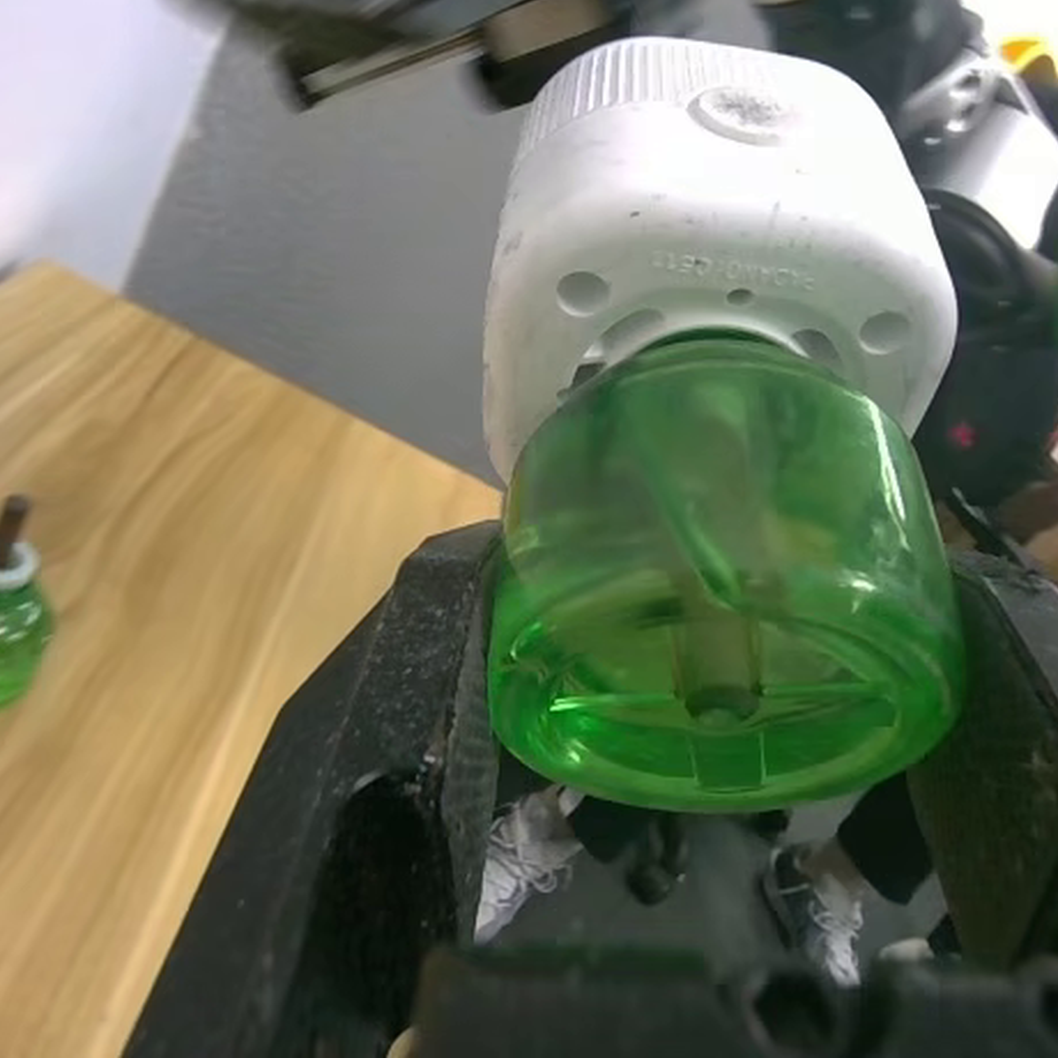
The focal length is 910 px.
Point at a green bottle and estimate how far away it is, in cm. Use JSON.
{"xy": [725, 608], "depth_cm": 7.0}
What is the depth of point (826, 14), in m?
0.254
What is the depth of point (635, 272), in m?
0.091
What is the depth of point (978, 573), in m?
0.082
